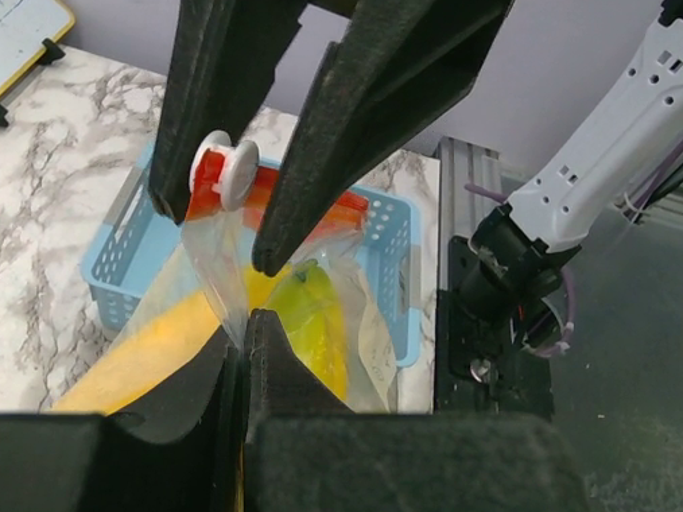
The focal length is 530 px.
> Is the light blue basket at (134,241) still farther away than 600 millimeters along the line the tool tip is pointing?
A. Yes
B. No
B. No
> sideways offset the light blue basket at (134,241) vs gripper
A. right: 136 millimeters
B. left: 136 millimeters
B. left: 136 millimeters
